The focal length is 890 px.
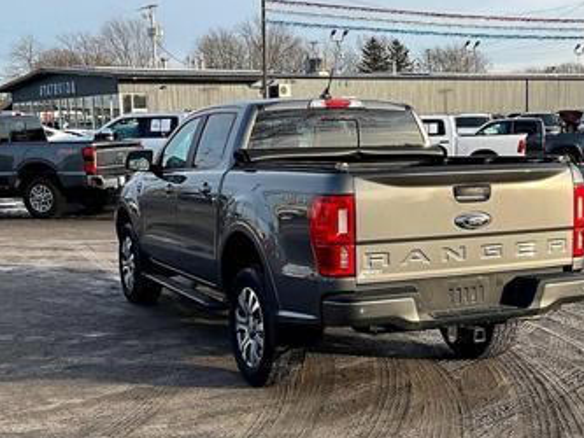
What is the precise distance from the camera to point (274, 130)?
6.82 meters

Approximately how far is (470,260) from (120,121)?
1954 centimetres

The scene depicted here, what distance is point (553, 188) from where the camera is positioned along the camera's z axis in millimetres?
5607

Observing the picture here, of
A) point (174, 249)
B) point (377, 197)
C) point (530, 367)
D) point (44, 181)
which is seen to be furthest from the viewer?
point (44, 181)

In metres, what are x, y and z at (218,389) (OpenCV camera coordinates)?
(-0.50, 1.17, 6.06)

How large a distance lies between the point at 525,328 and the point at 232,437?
3.36 m

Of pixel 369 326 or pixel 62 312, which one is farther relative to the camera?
pixel 62 312

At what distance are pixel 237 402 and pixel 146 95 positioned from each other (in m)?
51.4

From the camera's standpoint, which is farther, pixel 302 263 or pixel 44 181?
pixel 44 181

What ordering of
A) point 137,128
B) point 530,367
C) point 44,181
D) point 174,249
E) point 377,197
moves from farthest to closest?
point 137,128, point 44,181, point 174,249, point 530,367, point 377,197

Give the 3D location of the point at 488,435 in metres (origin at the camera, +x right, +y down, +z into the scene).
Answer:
(1.13, 1.24, 4.99)

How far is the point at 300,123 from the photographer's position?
22.7ft

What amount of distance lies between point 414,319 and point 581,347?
2246 millimetres

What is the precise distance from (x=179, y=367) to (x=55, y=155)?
446 inches

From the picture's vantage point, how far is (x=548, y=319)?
25.6 feet

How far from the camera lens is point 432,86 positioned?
68.1 metres

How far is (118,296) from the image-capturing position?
9.50 metres

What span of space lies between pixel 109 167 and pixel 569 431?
12.9 m

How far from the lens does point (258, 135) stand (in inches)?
266

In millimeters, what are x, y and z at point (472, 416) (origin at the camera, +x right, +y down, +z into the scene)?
(1103, 1205, 5314)

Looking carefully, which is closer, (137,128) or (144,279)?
(144,279)

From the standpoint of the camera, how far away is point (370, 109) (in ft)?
23.7

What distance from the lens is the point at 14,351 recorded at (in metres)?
7.26
